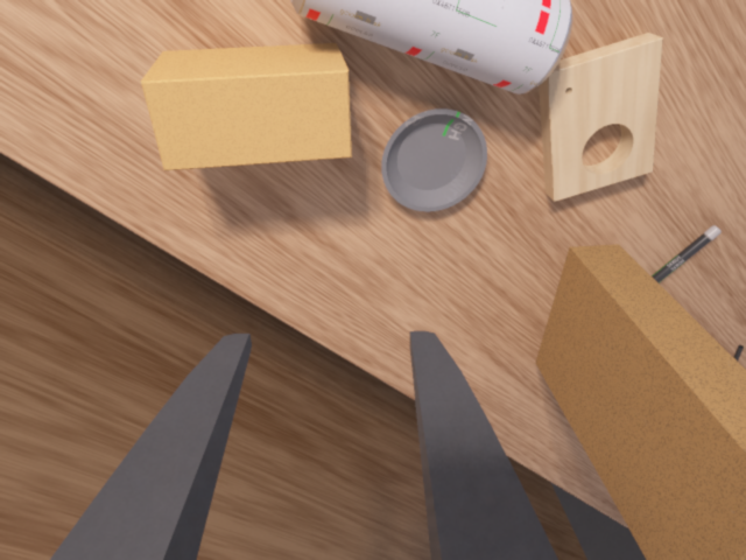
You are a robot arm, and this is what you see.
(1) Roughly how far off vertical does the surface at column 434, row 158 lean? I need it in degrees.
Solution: 90
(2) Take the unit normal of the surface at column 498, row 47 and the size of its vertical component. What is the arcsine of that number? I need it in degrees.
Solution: 76
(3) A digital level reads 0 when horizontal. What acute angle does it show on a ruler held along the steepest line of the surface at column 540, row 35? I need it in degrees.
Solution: 11
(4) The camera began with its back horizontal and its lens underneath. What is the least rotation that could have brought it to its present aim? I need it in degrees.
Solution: 37
